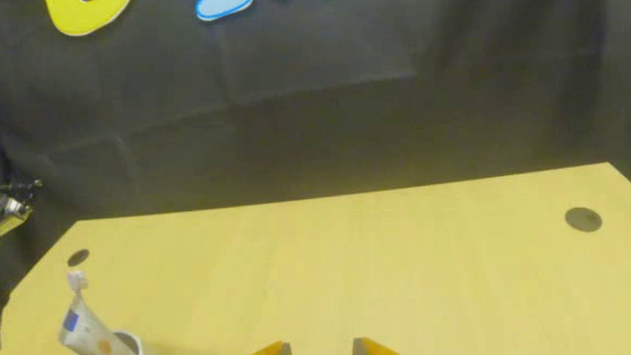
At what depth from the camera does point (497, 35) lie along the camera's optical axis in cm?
41.9

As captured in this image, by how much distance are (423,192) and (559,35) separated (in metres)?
0.37

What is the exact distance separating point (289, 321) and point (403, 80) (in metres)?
0.40

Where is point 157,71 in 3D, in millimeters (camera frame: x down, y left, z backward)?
(-241, 311, -613)

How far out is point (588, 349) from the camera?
0.20 metres

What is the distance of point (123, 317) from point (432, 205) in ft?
1.53

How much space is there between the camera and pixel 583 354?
0.20 metres

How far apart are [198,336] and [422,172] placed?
43.2cm

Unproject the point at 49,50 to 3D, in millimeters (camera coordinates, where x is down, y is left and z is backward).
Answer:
(-358, 633, -598)

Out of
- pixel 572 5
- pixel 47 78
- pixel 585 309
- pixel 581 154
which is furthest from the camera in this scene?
pixel 47 78

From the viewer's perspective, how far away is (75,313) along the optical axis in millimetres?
177

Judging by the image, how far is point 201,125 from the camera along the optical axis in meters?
0.64

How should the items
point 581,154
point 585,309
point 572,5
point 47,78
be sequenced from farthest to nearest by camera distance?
point 47,78 > point 581,154 > point 572,5 > point 585,309

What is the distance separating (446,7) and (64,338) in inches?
23.10

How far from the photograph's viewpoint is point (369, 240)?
44.3cm

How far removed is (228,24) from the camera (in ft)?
1.77

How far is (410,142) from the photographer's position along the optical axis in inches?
21.16

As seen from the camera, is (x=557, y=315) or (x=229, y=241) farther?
(x=229, y=241)

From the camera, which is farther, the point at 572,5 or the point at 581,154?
the point at 581,154

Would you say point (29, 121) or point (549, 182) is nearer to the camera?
point (549, 182)

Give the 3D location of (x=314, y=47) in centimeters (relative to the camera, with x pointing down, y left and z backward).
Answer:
(-23.3, 0.1, -51.4)

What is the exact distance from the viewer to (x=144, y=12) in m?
0.56

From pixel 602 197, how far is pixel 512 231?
176mm
